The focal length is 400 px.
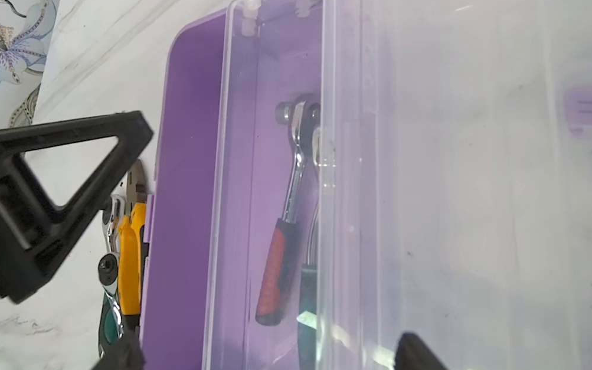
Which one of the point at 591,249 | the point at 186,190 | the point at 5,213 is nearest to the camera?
the point at 5,213

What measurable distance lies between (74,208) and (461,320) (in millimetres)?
203

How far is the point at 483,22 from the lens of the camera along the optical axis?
0.754 ft

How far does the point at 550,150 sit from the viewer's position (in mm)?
208

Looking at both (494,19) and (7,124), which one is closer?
(494,19)

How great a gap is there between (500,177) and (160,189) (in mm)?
213

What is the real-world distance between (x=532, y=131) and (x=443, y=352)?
118 millimetres

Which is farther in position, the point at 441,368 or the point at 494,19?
the point at 494,19

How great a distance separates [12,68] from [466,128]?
0.73 metres

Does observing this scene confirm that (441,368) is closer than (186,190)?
Yes

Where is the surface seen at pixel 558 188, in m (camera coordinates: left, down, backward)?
(-0.126, 0.000, -0.205)

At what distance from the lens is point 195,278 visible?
303 mm

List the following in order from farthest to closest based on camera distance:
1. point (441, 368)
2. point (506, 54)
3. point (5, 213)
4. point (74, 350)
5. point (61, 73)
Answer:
point (61, 73), point (74, 350), point (506, 54), point (5, 213), point (441, 368)

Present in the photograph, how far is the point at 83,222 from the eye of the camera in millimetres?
182

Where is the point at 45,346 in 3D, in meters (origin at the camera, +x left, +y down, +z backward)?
(0.314, 0.186, -0.497)

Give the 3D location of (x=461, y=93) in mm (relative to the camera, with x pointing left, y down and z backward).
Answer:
(-95, -51, -233)

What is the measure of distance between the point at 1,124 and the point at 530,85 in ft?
2.50

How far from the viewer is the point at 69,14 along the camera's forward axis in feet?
1.92

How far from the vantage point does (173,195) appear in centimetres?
28.9

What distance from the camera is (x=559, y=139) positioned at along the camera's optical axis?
20.5cm

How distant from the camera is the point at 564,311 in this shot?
20.2 centimetres

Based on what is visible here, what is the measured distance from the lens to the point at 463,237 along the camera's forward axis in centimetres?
22.8

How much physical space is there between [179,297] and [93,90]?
0.35 metres
